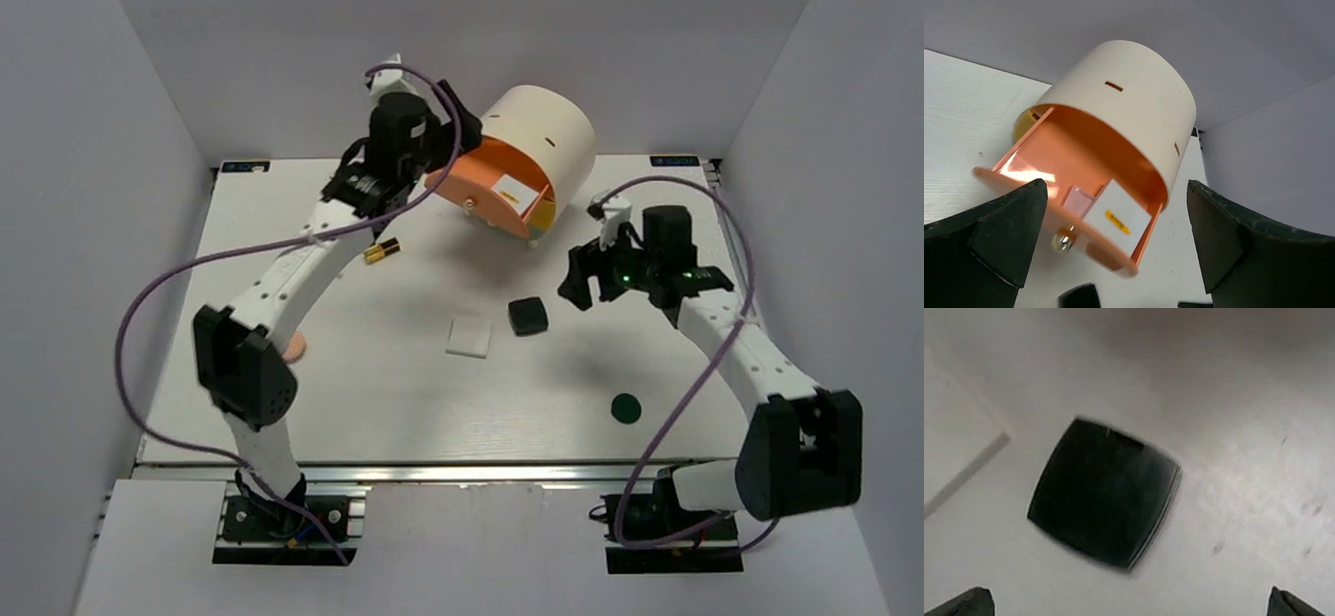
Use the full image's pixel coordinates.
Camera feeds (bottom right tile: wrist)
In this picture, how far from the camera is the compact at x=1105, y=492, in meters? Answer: 0.291 meters
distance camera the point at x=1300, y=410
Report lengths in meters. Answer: 0.301 meters
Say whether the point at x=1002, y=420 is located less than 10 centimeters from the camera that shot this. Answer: No
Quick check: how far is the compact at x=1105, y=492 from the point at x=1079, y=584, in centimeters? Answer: 5.5 centimeters
